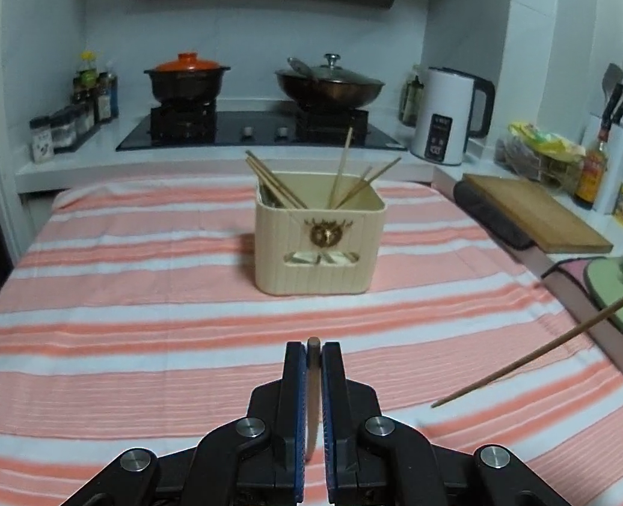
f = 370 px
> Distance of the spot at (352, 502) from camera < 3 cm? Answer yes or no.
No
> What's the camera depth reading for the spot at (48, 369)? (in cm)
32.4
> Tell me the distance between the camera and the spot at (156, 233). (in cm)
58.2
> Relative to the camera, is the spot at (114, 149) nearer than the spot at (422, 57)? Answer yes or no.
Yes
> Give the 3D distance separating the spot at (352, 502) and the spot at (156, 233). (in cm)
58.5
